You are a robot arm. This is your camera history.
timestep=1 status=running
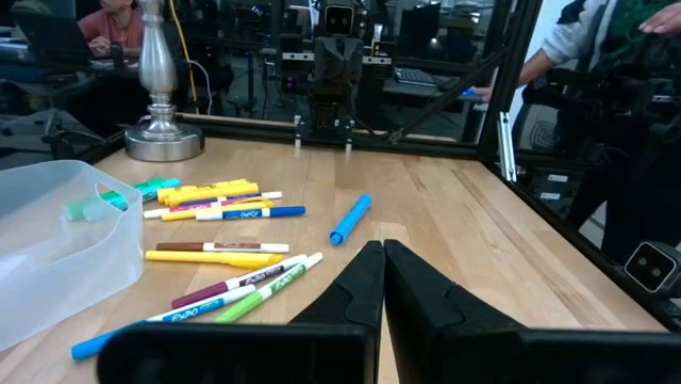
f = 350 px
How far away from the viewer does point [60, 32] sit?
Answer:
1912 millimeters
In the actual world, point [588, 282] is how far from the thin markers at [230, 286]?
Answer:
404 millimeters
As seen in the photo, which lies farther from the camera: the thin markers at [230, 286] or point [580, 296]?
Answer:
point [580, 296]
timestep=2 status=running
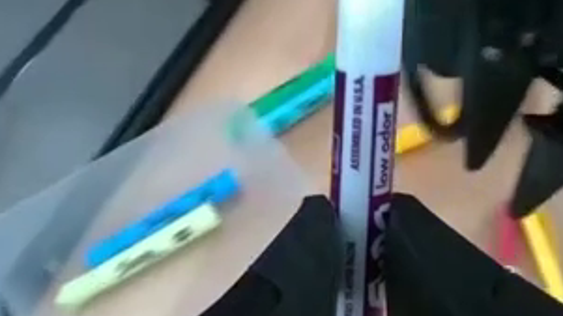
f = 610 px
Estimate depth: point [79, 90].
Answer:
1899 millimeters
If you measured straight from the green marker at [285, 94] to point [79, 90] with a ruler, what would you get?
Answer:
1554 millimeters
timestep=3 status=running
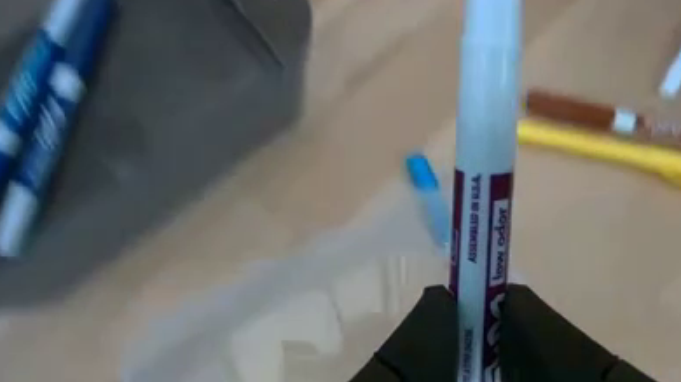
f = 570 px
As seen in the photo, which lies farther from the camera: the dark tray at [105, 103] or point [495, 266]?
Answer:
the dark tray at [105, 103]
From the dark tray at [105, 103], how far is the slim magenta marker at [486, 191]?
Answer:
257 millimeters
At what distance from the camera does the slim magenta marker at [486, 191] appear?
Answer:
90 millimeters
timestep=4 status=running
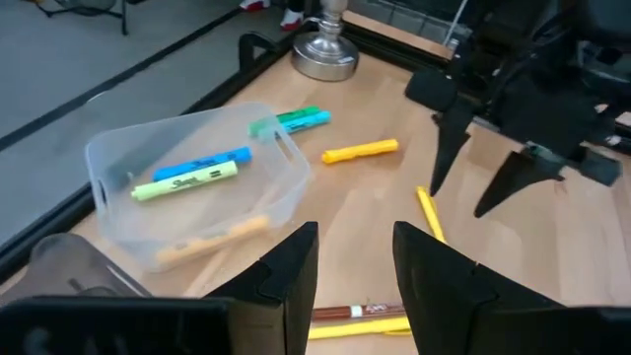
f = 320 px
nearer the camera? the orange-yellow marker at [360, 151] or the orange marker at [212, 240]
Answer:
the orange marker
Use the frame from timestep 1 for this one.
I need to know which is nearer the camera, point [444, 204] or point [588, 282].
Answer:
point [588, 282]
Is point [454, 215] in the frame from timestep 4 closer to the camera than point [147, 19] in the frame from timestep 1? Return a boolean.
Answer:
true
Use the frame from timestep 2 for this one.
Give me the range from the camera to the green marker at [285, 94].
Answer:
491 millimeters
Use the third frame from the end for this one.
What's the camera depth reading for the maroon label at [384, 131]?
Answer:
95 millimeters
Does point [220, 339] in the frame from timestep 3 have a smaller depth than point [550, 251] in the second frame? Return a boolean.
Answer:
true
